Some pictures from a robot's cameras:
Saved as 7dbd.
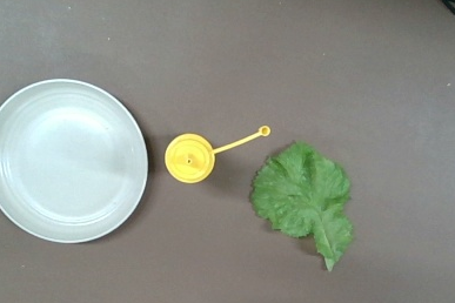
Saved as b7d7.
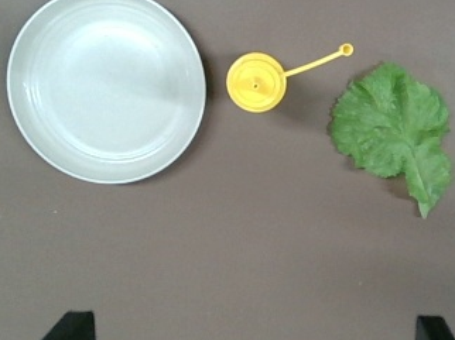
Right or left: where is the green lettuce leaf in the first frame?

right

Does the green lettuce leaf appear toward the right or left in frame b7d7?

right

